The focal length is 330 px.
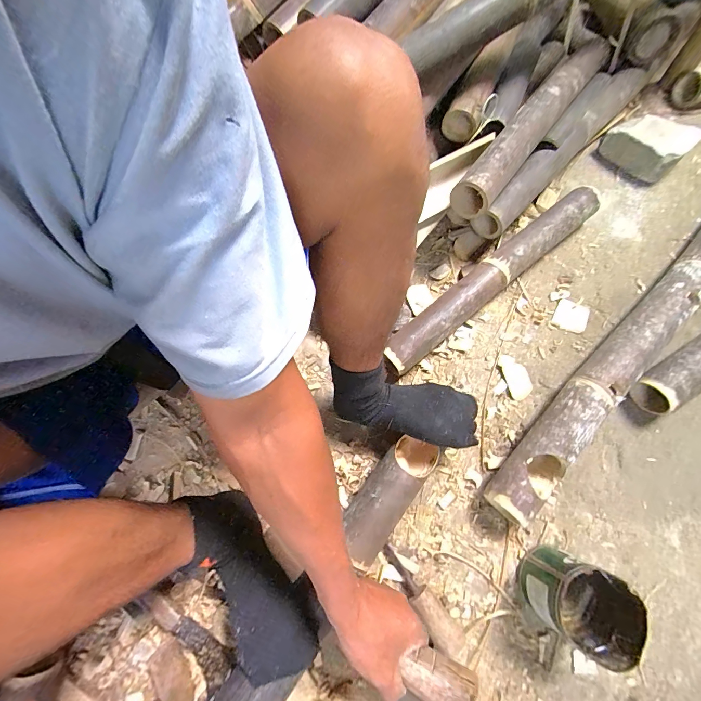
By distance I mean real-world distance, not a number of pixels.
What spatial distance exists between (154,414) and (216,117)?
58.9cm

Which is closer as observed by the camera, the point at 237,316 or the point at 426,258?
the point at 237,316

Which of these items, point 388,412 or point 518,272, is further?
point 518,272

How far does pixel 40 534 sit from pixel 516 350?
65.9 centimetres

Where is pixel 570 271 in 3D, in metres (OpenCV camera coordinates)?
(0.435, -0.157, 0.659)

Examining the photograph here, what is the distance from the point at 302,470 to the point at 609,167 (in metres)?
0.909

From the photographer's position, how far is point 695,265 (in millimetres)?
576

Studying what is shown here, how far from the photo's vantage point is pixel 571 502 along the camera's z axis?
531mm

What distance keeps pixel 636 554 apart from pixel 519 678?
25.0 cm

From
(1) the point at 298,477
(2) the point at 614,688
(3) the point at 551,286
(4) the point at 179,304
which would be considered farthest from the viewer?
(3) the point at 551,286

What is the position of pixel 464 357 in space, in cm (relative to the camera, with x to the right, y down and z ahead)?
(20.9, 1.2, 61.2)

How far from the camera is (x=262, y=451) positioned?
10.41 inches

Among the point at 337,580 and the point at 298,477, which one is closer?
the point at 298,477

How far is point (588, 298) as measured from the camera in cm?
64.0

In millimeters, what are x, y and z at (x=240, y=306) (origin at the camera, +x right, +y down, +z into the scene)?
(-59, -24, 179)

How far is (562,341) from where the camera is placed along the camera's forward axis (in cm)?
61.7

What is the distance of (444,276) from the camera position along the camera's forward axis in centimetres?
66.4

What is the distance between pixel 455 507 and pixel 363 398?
0.242m

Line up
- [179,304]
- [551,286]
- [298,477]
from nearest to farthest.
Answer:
[179,304] → [298,477] → [551,286]

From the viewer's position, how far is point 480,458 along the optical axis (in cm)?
55.8

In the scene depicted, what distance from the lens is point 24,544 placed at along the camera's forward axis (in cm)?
21.5

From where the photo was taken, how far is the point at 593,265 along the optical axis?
66.1 centimetres

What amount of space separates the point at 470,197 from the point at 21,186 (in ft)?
1.824
